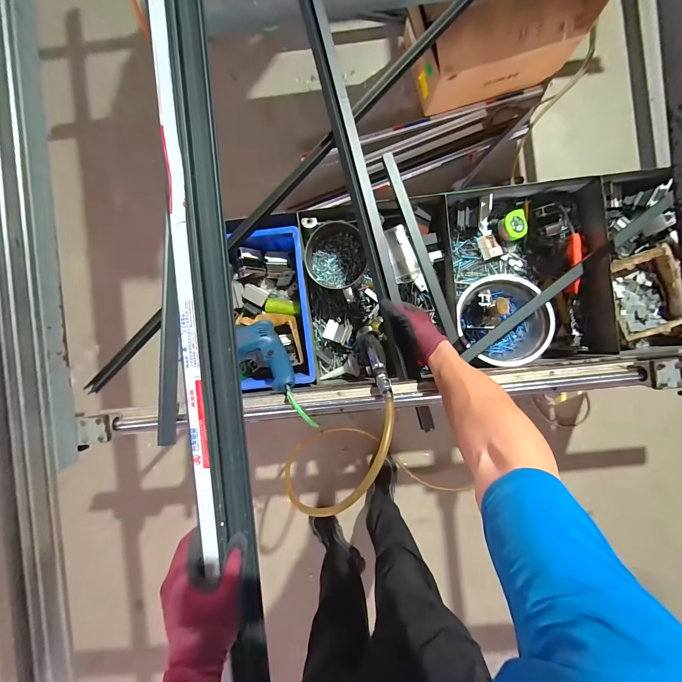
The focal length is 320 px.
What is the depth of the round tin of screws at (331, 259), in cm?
74.0
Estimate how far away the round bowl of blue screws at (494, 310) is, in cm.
73.7
